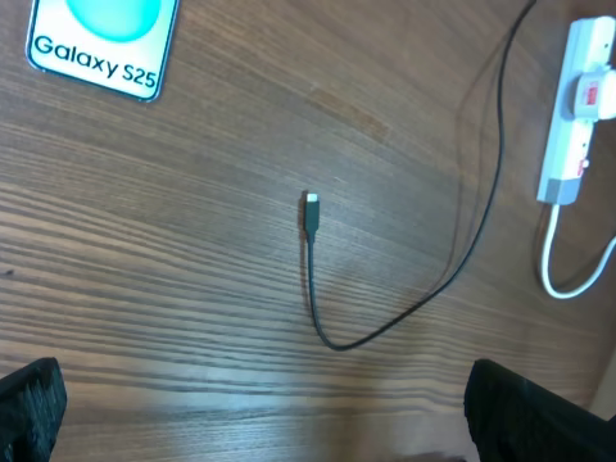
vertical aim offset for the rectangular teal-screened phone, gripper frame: up by 6.8 cm
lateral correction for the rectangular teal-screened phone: left
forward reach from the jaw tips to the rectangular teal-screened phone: 17.8 cm
